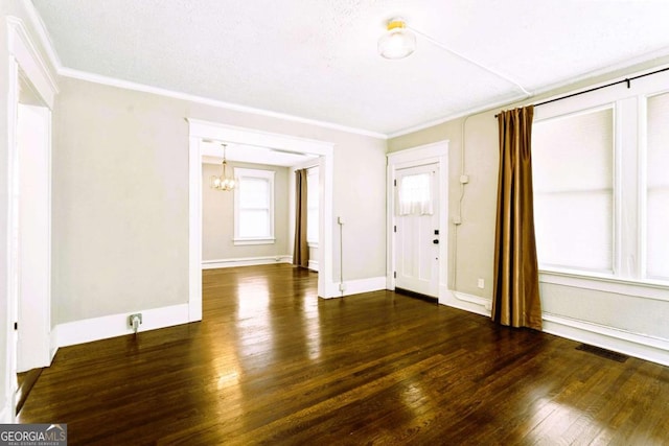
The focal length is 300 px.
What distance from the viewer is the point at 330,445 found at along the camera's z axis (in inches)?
65.6

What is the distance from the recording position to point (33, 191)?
261 cm

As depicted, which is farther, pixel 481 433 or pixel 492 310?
pixel 492 310

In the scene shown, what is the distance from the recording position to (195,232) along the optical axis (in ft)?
12.3

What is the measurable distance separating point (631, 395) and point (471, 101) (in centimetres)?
329

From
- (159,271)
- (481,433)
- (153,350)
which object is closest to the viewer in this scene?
(481,433)

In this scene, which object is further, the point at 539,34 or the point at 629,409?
the point at 539,34

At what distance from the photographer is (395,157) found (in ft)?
17.5

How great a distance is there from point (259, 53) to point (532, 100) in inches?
123

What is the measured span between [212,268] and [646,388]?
7457 millimetres

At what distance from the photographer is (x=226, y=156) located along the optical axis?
715cm

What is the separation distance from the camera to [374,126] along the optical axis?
16.3 ft

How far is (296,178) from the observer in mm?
8281

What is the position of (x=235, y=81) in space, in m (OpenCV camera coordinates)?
(-1.08, -1.54, 3.30)

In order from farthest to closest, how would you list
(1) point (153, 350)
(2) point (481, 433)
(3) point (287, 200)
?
(3) point (287, 200) → (1) point (153, 350) → (2) point (481, 433)

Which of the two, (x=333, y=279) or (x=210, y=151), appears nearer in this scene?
(x=333, y=279)

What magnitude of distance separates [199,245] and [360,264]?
8.53 ft

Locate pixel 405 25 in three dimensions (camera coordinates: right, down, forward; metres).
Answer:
(0.52, -1.46, 2.24)

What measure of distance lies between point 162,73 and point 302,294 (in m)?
3.59

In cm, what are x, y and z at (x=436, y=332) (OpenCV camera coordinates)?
(114, 123, 339)

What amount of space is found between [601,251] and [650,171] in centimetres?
84

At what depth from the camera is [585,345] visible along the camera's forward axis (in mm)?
3082

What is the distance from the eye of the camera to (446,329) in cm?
349
